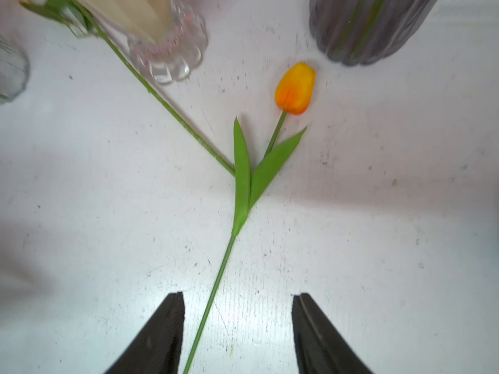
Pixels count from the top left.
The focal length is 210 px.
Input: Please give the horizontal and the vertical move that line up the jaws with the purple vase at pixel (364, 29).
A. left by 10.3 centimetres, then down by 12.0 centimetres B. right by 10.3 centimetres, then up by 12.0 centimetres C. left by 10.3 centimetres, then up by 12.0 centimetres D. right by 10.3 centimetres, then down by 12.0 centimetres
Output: B
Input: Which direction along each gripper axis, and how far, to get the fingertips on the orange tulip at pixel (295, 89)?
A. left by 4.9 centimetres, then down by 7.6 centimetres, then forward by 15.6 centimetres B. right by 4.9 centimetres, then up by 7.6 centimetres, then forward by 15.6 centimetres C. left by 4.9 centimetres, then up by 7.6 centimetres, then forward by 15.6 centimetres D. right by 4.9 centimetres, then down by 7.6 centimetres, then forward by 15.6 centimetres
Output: B
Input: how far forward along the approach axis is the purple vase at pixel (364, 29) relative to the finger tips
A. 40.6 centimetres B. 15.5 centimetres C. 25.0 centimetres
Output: B
